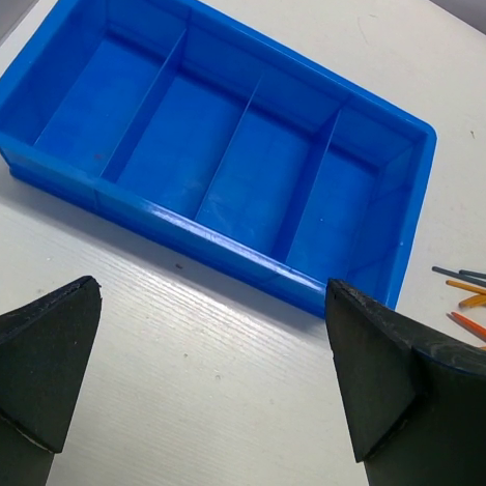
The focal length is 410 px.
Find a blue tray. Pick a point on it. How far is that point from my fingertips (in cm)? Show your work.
Where the fingertips would meet: pixel (210, 287), depth: about 14.9 cm
Blue tray: pixel (148, 110), depth: about 37.1 cm
Ahead = object depth - fingertip depth = 37.1 - 14.9 = 22.2 cm
Right of the fingertips: about -6.5 cm
Down from the fingertips: about -13.6 cm
Distance = sqrt(ahead^2 + right^2 + down^2) = sqrt(22.2^2 + (-6.5)^2 + (-13.6)^2) = 26.8 cm
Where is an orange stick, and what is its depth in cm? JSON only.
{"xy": [485, 335], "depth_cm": 42.3}
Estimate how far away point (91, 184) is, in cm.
28.9
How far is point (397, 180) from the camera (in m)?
0.400
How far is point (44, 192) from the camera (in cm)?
36.1
